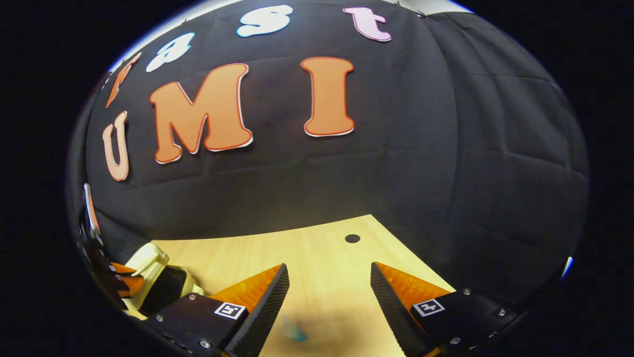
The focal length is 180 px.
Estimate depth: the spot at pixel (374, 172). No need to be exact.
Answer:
64 cm.
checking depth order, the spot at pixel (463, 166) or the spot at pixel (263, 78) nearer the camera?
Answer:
The spot at pixel (263, 78).
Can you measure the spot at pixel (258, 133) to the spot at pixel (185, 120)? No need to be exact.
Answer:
26 cm.
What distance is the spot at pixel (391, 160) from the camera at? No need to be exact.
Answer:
64 cm.
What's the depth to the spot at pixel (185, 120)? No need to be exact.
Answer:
41 cm.
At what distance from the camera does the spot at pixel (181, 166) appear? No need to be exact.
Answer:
46 cm.
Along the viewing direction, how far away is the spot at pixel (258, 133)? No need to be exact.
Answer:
49 cm.
